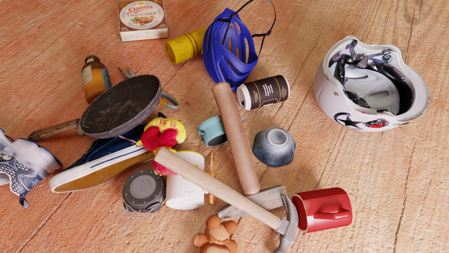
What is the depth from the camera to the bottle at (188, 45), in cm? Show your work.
Opposite edges: (164, 44), (207, 28)
Actual span parallel to the image plane ≈ 13.5 cm
Span in pixels = √((207 − 164)² + (44 − 28)²) = 46 px
Focal length ≈ 320 px
Distance = focal length × actual span ÷ span in pixels = 320 × 13.5 ÷ 46 = 93.9 cm
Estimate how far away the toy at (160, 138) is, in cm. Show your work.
Opposite edges: (160, 117), (160, 175)
Actual span parallel to the image plane ≈ 12.0 cm
Span in pixels = 175 − 117 = 58 px
Distance = focal length × actual span ÷ span in pixels = 320 × 12.0 ÷ 58 = 66.2 cm
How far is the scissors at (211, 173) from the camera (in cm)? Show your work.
Opposite edges: (212, 152), (212, 204)
Actual span parallel to the image plane ≈ 11.6 cm
Span in pixels = 204 − 152 = 52 px
Distance = focal length × actual span ÷ span in pixels = 320 × 11.6 ÷ 52 = 71.4 cm
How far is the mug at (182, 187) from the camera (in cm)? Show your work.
Opposite edges: (185, 150), (184, 210)
Actual span parallel to the image plane ≈ 12.9 cm
Span in pixels = √((185 − 184)² + (210 − 150)²) = 60 px
Distance = focal length × actual span ÷ span in pixels = 320 × 12.9 ÷ 60 = 68.8 cm
